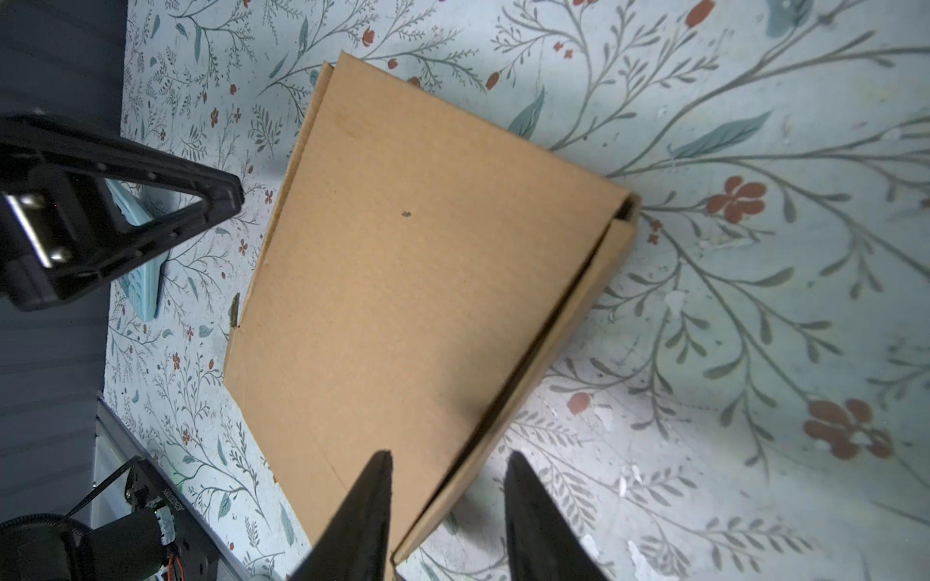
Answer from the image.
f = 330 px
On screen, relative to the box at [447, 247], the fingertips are lower.
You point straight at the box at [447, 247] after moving 0.1 in left and 1.9 in up.
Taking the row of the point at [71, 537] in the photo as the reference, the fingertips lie above it.
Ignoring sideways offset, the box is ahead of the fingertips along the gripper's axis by 1.8 in.
